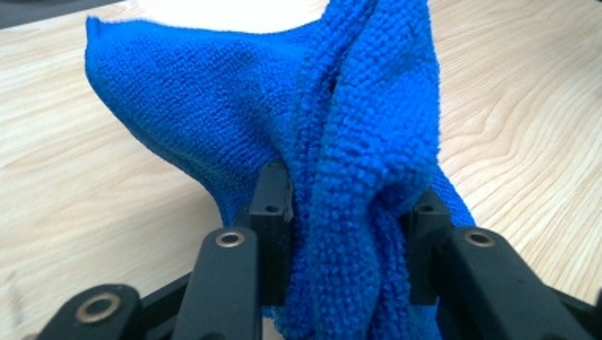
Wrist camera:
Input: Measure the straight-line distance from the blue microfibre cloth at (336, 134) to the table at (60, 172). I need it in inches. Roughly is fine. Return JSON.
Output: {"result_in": 9}
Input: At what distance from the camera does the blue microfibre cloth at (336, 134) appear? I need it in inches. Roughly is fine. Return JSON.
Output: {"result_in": 3}
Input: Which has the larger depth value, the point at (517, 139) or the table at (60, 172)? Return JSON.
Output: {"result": "point at (517, 139)"}
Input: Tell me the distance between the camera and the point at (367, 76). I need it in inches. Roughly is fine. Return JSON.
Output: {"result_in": 3}
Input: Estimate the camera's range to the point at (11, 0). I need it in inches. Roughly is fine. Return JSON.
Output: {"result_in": 56}
